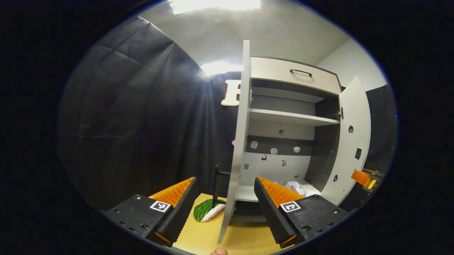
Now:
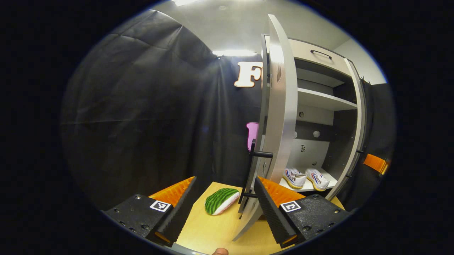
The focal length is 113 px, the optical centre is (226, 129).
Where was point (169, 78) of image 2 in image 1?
[160, 99]
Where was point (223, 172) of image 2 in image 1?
[210, 184]
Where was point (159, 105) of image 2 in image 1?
[151, 125]
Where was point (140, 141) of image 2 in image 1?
[135, 156]
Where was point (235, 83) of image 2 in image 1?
[222, 102]
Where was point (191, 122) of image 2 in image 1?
[180, 139]
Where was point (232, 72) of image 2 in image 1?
[219, 90]
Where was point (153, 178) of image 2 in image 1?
[145, 188]
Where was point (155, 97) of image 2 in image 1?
[148, 117]
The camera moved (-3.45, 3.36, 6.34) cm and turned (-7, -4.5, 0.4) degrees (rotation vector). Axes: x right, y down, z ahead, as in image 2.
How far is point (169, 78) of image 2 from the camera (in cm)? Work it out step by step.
Match in image 1: (160, 99)
Lens distortion: too large to triangulate
Estimated depth ≈ 39.6 cm
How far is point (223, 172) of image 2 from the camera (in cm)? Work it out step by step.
Match in image 1: (210, 184)
Lens distortion: too large to triangulate
Estimated depth ≈ 84.1 cm
